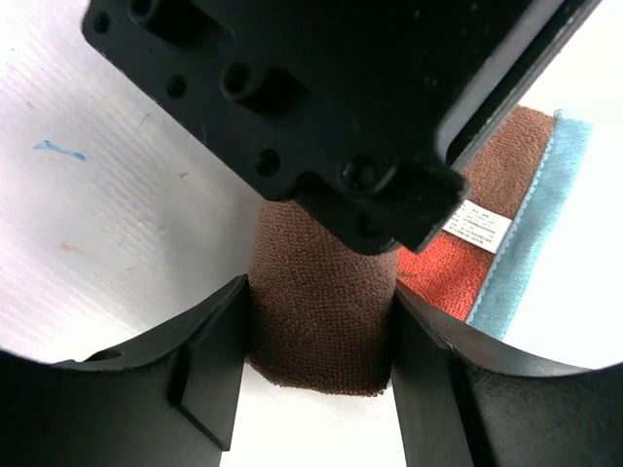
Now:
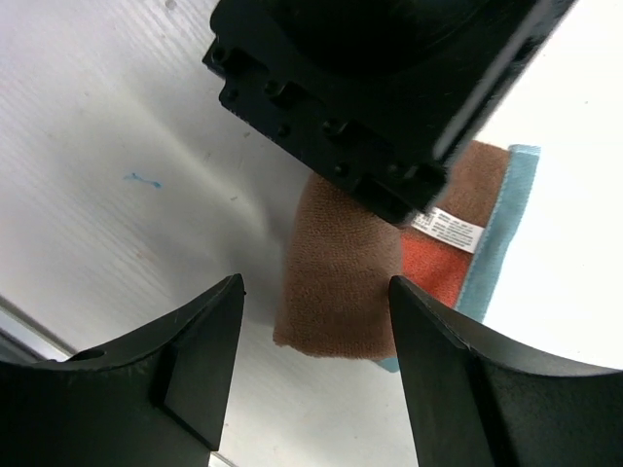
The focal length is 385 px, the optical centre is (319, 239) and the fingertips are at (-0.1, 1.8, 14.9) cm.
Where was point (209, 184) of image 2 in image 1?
[149, 155]
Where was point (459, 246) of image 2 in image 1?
[478, 243]
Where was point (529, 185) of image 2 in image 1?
[576, 164]
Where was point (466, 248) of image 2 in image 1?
[486, 246]
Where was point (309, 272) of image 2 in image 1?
[272, 280]
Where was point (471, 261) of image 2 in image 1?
[491, 263]
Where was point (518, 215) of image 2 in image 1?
[558, 205]
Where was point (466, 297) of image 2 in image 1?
[482, 311]
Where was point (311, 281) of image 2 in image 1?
[274, 292]
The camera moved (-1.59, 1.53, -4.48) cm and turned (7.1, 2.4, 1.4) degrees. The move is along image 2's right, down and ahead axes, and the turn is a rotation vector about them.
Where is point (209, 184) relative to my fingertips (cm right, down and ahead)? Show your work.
In image 1: (149, 155)
Lens distortion: small
Corrected for the turn = (149, 155) rotated by (-7.1, -2.4, -1.4) degrees = (131, 207)
Shift in x = 131 - 209 = -78 px
Pixels from centre = 131 - 319 = -188 px
Depth = (focal length * move right - pixels from centre * move ahead) / shift = (385 * (-1.59) - (-188) * (-4.48)) / (-78) = (-612.15 - 842.24) / (-78) = -1454.39 / (-78) = 18.6 cm
Right of the camera = (x - centre x) * depth / focal length = (209 - 319) * 18.6 / 385 = -5.3 cm
Down from the camera = (y - centre y) * depth / focal length = (184 - 239) * 18.6 / 385 = -2.7 cm
From the fingertips = (right, down, depth) - fingertips = (-5.3, -2.7, 18.6) - (-0.1, 1.8, 14.9) = (-5.2, -4.5, 3.7) cm
Between the fingers? no
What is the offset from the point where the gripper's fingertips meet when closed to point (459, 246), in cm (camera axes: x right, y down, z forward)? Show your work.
In image 1: (478, 243)
Lens distortion: small
Corrected for the turn = (478, 243) rotated by (-7.1, -2.4, -1.4) degrees = (461, 287)
Shift in y = 287 - 246 = 41 px
Pixels from centre = 287 - 239 = 48 px
Depth = (focal length * move down - pixels from centre * move ahead) / shift = (385 * 1.53 - 48 * (-4.48)) / 41 = (589.05 - (-215.04)) / 41 = 804.09 / 41 = 19.6 cm
Right of the camera = (x - centre x) * depth / focal length = (459 - 319) * 19.6 / 385 = 7.1 cm
Down from the camera = (y - centre y) * depth / focal length = (246 - 239) * 19.6 / 385 = 0.4 cm
From the fingertips = (right, down, depth) - fingertips = (7.1, 0.4, 19.6) - (-0.1, 1.8, 14.9) = (7.2, -1.4, 4.7) cm
Between the fingers? no
